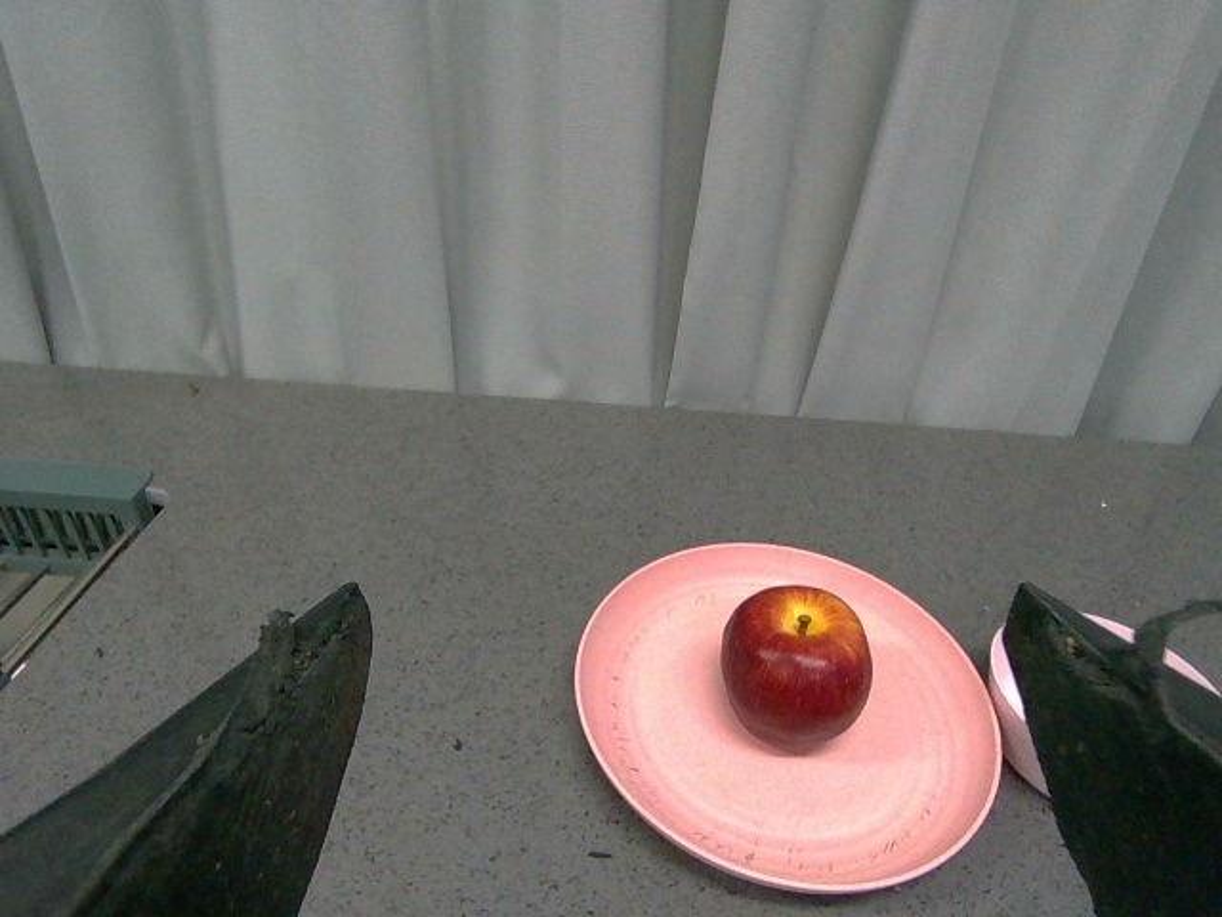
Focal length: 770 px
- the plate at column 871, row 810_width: 220 mm
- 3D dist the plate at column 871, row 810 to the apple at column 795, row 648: 92 mm
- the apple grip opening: 73 mm
